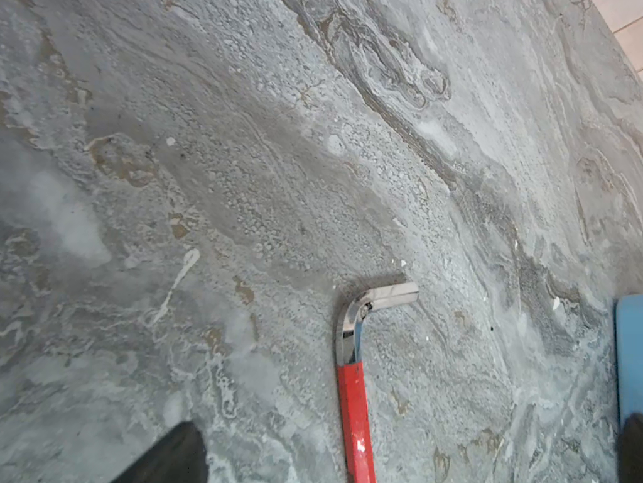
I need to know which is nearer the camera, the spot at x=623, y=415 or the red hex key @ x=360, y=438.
red hex key @ x=360, y=438

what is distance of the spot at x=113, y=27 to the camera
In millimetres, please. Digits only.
177

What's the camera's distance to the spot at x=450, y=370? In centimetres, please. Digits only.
24.2

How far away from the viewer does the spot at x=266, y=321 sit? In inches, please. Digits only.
7.6

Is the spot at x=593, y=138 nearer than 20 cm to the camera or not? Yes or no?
No

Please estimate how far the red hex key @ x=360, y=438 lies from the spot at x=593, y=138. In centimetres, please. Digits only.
36.8

